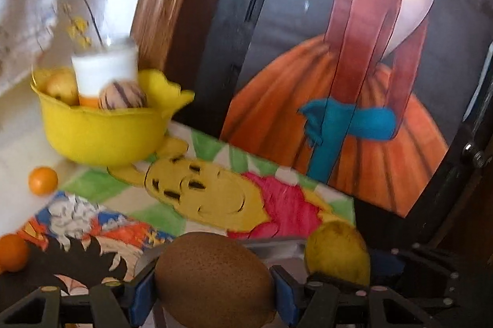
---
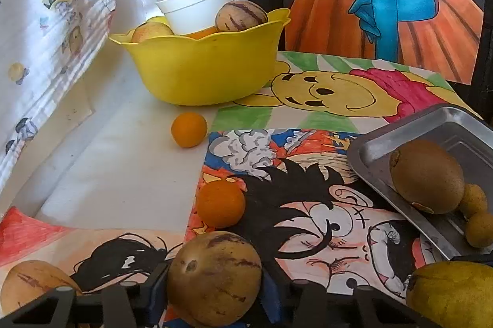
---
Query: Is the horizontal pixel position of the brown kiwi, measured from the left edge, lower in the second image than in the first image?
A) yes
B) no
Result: B
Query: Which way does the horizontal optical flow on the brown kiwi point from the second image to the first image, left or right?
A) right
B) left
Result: B
